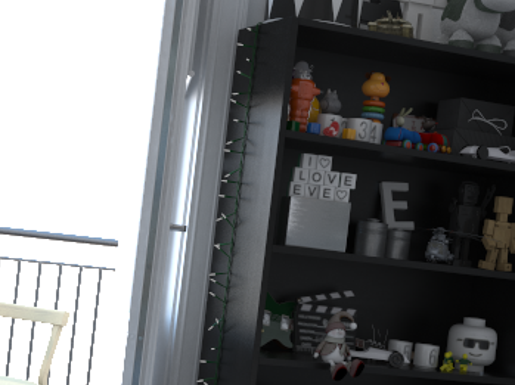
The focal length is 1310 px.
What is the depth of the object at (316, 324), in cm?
383.0
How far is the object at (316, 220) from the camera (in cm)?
362.5
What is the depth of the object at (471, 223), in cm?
390.0
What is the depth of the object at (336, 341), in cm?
354.9
